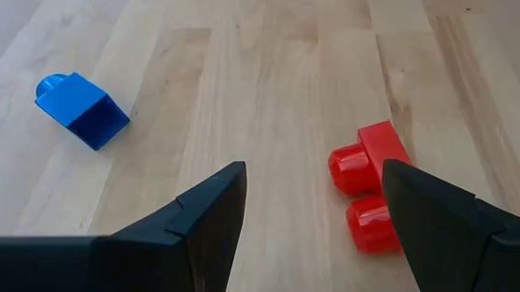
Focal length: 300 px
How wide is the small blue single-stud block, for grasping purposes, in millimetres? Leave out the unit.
32
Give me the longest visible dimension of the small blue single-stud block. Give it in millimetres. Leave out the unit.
61
